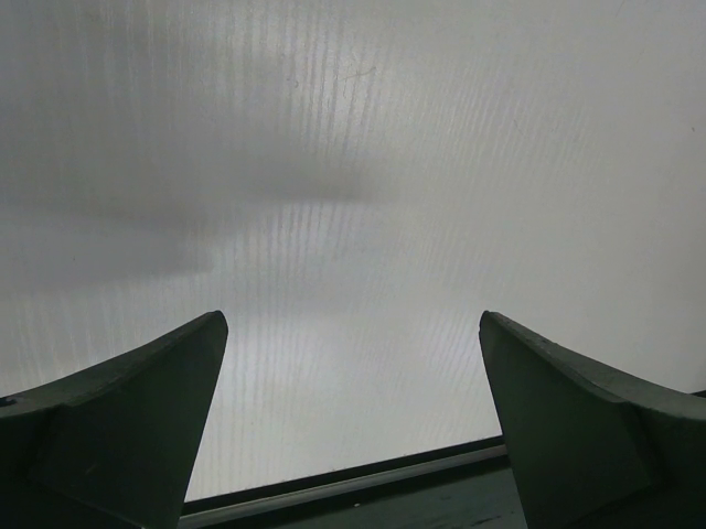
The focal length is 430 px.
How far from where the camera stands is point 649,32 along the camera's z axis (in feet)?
0.623

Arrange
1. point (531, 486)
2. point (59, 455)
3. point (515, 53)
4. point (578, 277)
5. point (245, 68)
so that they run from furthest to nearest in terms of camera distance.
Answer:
1. point (578, 277)
2. point (515, 53)
3. point (245, 68)
4. point (531, 486)
5. point (59, 455)

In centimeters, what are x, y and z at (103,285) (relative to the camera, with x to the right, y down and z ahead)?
(-9.1, 0.5, 15.5)

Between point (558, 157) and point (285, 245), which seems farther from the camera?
point (558, 157)

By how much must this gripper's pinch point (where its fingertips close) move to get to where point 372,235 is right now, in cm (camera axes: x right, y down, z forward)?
(0.9, -3.3, 3.7)

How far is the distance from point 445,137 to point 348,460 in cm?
19.0

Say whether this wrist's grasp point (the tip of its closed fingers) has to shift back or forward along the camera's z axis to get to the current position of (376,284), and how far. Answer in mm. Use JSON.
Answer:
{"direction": "forward", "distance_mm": 51}

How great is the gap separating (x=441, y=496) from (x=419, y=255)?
21.1 centimetres

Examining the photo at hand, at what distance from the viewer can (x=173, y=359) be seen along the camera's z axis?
4.25 inches

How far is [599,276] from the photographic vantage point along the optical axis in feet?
0.858

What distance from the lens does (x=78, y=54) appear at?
0.122 meters

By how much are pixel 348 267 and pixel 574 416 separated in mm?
119

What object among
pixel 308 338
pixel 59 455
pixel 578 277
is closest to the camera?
pixel 59 455

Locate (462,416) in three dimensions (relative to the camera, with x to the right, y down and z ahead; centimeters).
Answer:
(6.9, 9.3, 27.9)

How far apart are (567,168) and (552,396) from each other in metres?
0.151

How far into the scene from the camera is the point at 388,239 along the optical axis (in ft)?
0.626

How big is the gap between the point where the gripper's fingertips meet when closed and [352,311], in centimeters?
5.3

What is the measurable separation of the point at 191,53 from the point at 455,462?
0.292m

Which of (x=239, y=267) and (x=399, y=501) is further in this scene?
(x=399, y=501)

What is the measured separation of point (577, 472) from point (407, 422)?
183 millimetres

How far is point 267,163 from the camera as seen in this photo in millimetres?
156

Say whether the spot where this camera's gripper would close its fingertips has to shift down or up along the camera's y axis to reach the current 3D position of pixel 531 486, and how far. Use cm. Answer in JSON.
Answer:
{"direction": "down", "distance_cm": 3.7}

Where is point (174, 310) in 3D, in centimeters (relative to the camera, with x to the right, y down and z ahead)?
(-7.1, 1.5, 17.0)

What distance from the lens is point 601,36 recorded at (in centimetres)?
18.2

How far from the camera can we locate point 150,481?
0.096 meters

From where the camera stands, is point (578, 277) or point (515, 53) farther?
point (578, 277)

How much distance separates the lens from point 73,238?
0.473 ft
